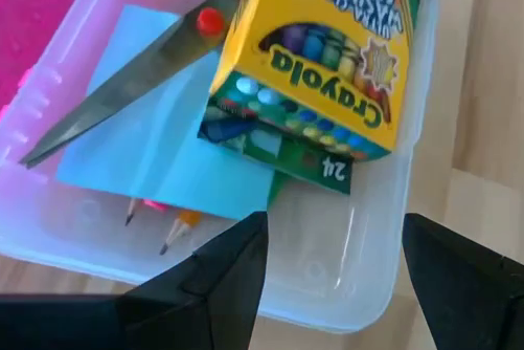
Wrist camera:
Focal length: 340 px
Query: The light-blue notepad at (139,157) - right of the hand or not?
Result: no
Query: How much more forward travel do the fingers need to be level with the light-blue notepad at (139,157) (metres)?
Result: Around 0.016 metres forward.
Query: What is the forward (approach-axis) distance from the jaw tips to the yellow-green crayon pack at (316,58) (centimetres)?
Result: 1.9 centimetres along the approach axis.
